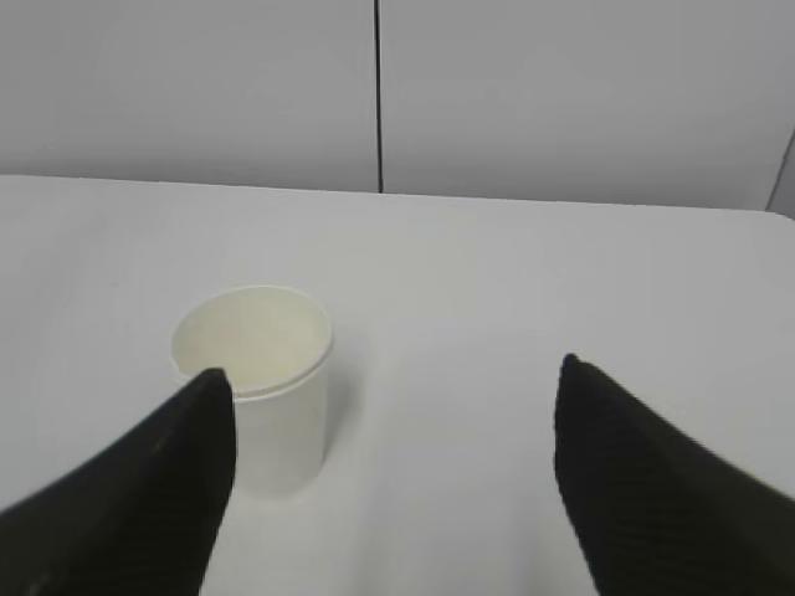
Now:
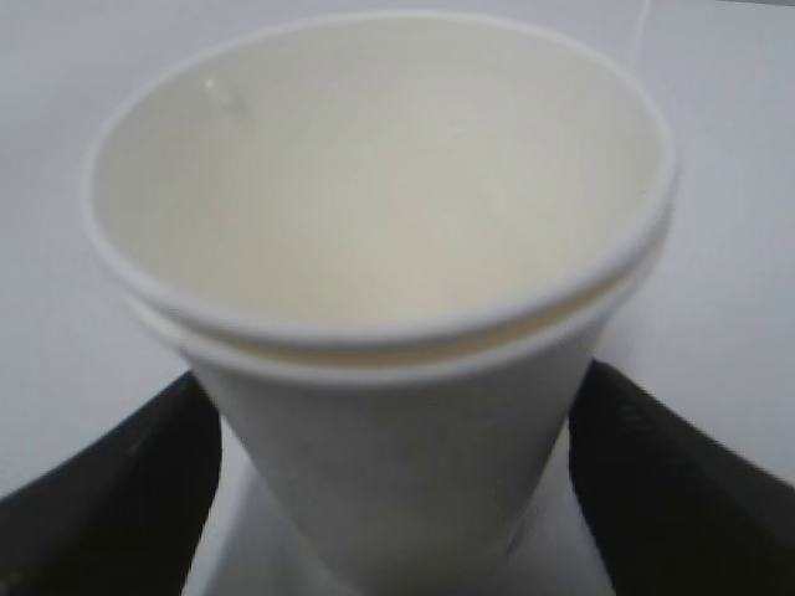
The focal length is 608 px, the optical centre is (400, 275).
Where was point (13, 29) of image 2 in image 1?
out of view
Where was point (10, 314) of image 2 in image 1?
[45, 431]
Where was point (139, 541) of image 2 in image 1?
on the gripper
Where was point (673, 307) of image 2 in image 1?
[380, 371]
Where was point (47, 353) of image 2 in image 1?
[77, 445]
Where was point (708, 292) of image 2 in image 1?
[394, 362]
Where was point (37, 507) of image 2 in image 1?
on the gripper
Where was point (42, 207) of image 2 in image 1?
[33, 370]
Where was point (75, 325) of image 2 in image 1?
[87, 430]
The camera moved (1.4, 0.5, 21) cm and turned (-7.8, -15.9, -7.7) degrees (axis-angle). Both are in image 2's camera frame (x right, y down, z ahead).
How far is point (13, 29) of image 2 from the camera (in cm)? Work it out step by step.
Match in image 1: out of view, so can't triangulate
Depth by eye ≈ 36.6 cm
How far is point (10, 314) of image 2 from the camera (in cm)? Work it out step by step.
Match in image 1: (45, 431)
Lens distortion: small
Without the rotation = (45, 431) rotated by (7.8, 15.9, 7.7) degrees = (239, 301)
Disparity in x = 239 − 10 = 229 px
Pixels from centre = 239 − 400 = -161 px
Depth = (focal length × move right − pixels from centre × move ahead) / disparity = (608 × 1.4 − (-161) × 21) / 229 = (851.2 − (-3381)) / 229 = 4232.2 / 229 = 18.5 cm
